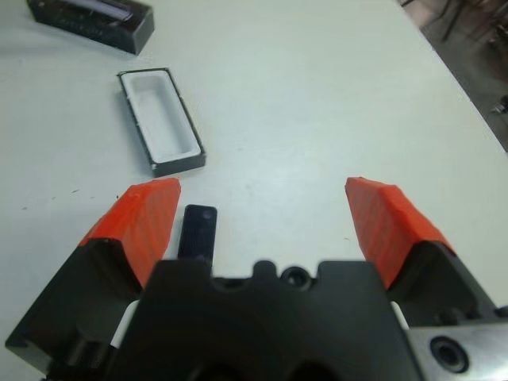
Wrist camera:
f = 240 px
The span of the box at (x=160, y=120) from edge to edge is 0.048 m.
The box at (x=160, y=120) has a depth from the camera of 0.236 m.
Tip to tip, the box at (x=160, y=120) measures about 0.108 m.
